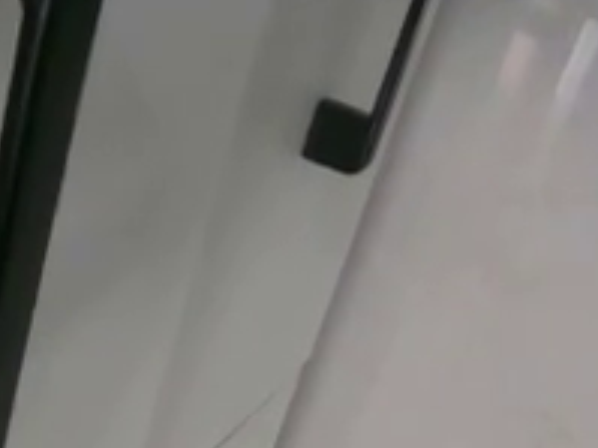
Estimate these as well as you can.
i need the depth for point (455, 118)
[centimetres] Round it.
I'd say 52 cm.

What's the z-distance of point (395, 245) from the camera in centimetres? Round it.
The camera is 55 cm from point (395, 245).

Say the depth of point (425, 422). [centimetres] Round it.
The camera is 58 cm from point (425, 422).

Give the 3D distance separating point (491, 127) and point (425, 422). [centimetres] Round it.
Close to 18 cm.

Can you tell how far point (491, 127) is from the camera in centimetres? Round it.
Approximately 52 cm.

Please compute the straight-line distance between point (503, 211) and point (506, 103). [centimetres] Round it.
Looks like 6 cm.

What distance separates point (455, 118) from point (395, 245) in centimetres? Round it.
The distance is about 8 cm.

